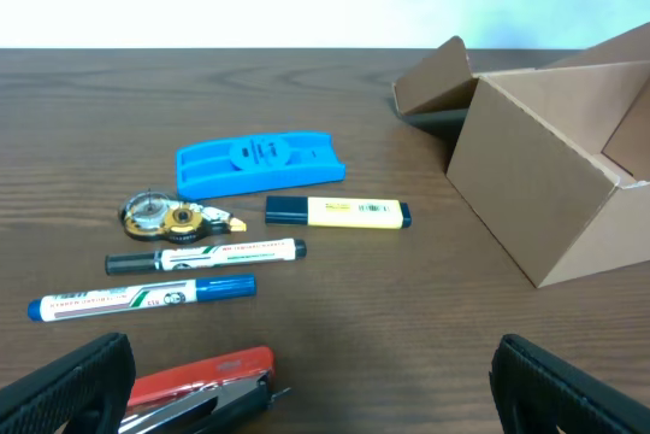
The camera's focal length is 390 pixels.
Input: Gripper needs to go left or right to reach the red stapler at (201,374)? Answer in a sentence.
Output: Horizontally, the red stapler at (201,374) is offset from the gripper to the left.
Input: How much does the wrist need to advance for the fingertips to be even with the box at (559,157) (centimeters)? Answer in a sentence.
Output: Ignoring sideways offset, the box at (559,157) is ahead of the fingertips along the gripper's pointing direction by 16.2 centimeters.
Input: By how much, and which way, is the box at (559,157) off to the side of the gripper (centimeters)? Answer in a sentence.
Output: Relative to the jaws, the side-to-side position of the box at (559,157) is 15.5 centimeters right.
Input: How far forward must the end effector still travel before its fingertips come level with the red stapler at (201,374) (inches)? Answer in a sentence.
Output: The red stapler at (201,374) lies ahead of the gripper tips, along the gripper axis, by 3.1 inches.
